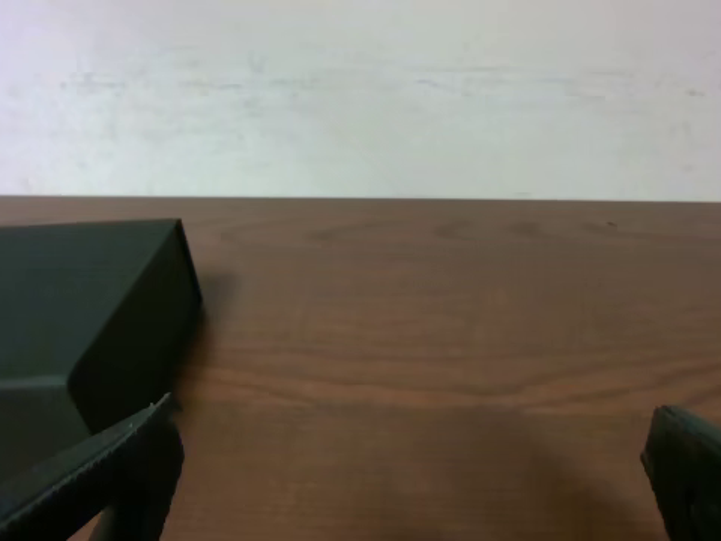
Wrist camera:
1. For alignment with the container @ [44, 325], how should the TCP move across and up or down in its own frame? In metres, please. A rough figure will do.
left: 0.20, then down: 0.07
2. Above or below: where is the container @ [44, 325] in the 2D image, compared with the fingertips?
above
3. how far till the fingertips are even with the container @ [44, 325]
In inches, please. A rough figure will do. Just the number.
6
